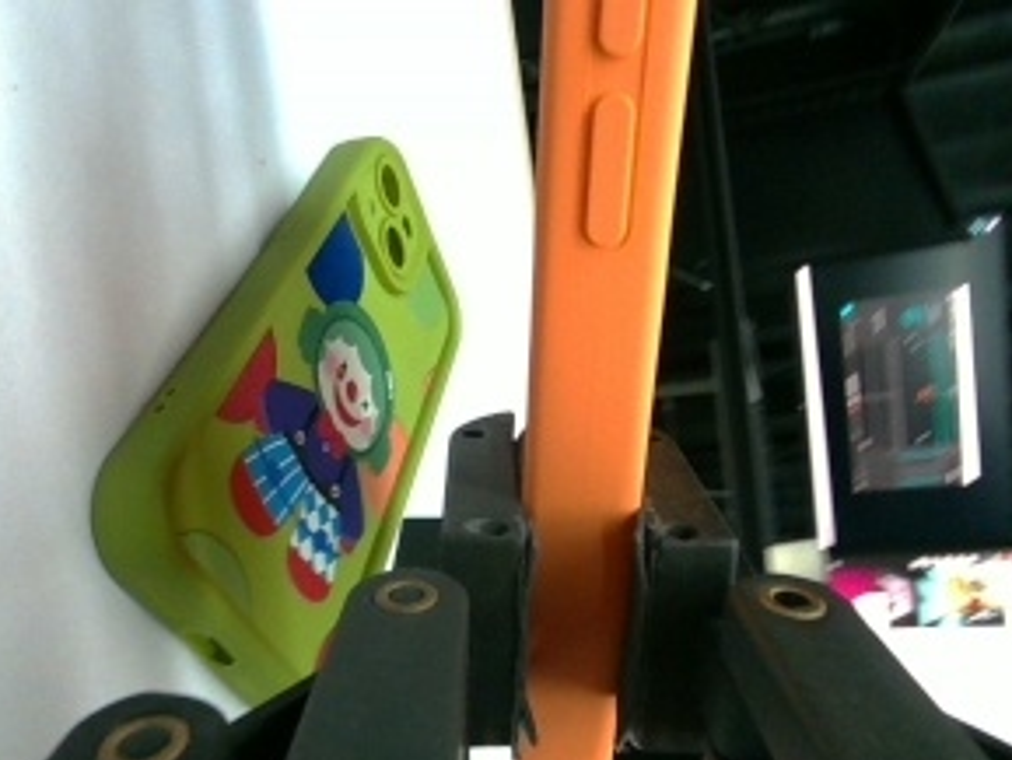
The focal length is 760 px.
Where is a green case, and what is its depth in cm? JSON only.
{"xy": [250, 495], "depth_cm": 15.0}
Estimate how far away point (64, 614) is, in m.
0.121
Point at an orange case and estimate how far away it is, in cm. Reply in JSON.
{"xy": [618, 43], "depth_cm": 6.5}
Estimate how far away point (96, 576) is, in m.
0.127
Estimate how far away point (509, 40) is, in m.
0.405
